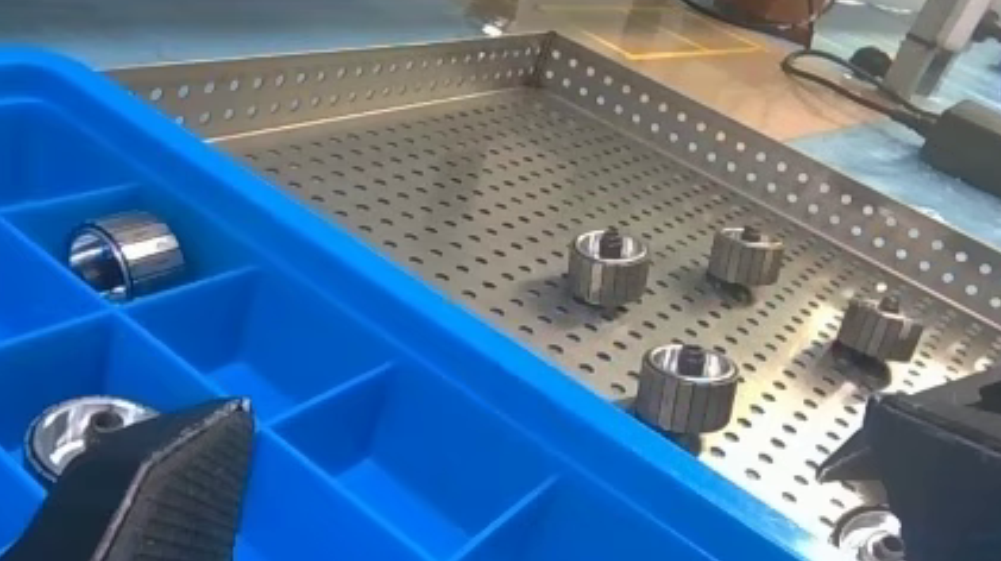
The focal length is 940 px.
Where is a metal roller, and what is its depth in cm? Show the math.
Pixel: (685, 386)
Opposite edges: (637, 380), (733, 399)
Apparent size = √((733 - 637)² + (399 - 380)²) = 98 px
Real size ≈ 3.5 cm
Distance = focal length · real size / apparent size = 940 · 3.5 / 98 = 33.6 cm
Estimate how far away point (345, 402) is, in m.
0.243
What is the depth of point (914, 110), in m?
0.929
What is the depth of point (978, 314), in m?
0.549
